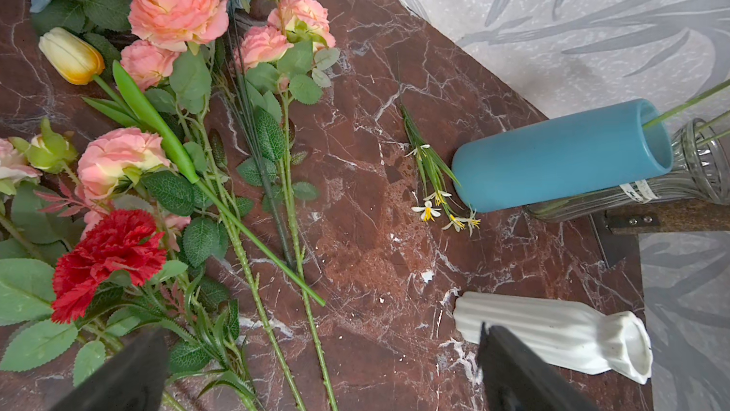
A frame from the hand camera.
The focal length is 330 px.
- Which direction, left or right, in the camera's frame, would you tell someone to slide the yellow tulip near (x=72, y=53) so it sits level with the gripper side to side?
- right
- If the gripper moved a little to the right in this view, would it get closer to the blue vase near (x=558, y=155)?
- yes
